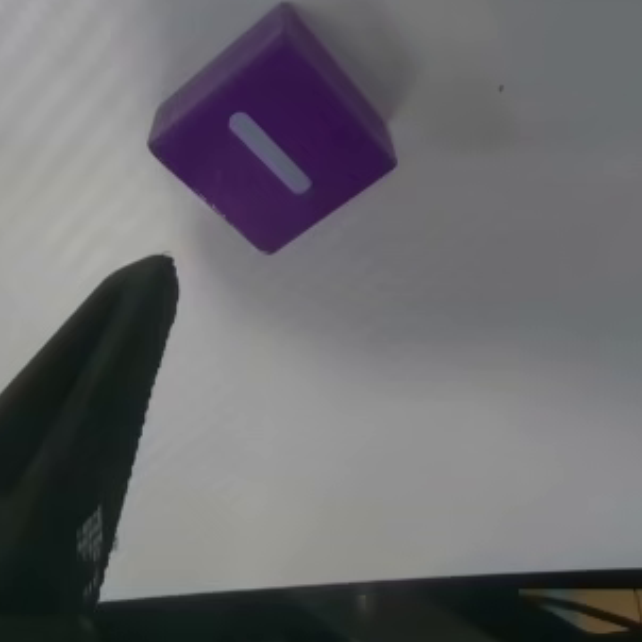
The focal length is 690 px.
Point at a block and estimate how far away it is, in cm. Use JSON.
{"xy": [271, 137], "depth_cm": 11.1}
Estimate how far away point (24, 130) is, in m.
0.12
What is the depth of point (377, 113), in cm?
12.4
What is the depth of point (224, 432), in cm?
17.8
